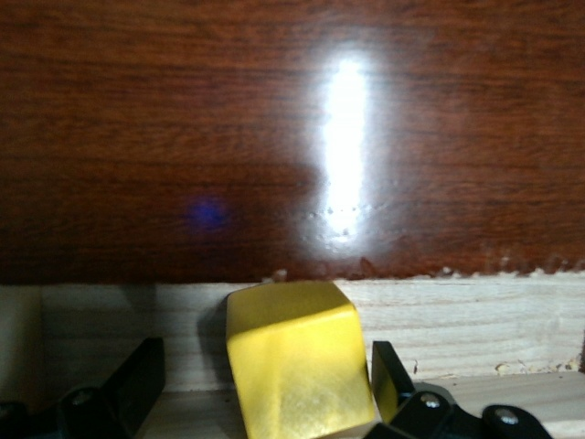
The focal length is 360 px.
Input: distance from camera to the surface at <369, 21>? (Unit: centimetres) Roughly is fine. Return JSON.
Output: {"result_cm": 8}
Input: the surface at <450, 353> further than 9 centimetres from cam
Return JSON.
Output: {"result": true}
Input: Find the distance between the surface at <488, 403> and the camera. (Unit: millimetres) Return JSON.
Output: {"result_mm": 179}
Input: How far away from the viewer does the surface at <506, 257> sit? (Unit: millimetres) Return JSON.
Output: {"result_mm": 91}
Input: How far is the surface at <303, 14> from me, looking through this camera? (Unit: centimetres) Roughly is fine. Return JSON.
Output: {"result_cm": 8}
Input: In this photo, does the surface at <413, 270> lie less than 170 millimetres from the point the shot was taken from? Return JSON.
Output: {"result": true}
